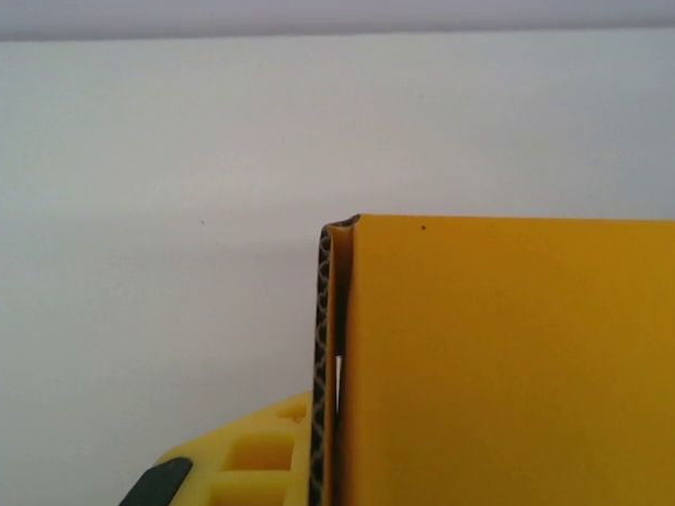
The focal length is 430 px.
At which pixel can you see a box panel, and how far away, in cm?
(514, 374), 6.3 cm

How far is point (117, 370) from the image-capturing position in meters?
0.178

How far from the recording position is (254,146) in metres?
0.276

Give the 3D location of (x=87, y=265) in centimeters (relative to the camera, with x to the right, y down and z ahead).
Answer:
(-12.4, 0.6, 21.0)

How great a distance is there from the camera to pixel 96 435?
16.1 cm

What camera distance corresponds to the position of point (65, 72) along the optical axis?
1.045ft

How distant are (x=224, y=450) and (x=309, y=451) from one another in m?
0.013

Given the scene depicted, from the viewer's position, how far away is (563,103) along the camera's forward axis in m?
0.331

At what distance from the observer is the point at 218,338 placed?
0.621ft

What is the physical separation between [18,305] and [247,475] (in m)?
0.190

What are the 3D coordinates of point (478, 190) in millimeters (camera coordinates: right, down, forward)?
(86, -38, 262)

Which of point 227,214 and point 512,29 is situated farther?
point 512,29

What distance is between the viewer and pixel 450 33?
0.407 metres

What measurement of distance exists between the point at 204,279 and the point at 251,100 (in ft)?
0.520

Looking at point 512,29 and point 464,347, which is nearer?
point 464,347

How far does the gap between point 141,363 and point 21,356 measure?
5.1 cm

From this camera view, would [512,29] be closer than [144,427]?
No

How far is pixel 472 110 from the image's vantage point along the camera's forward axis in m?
0.317
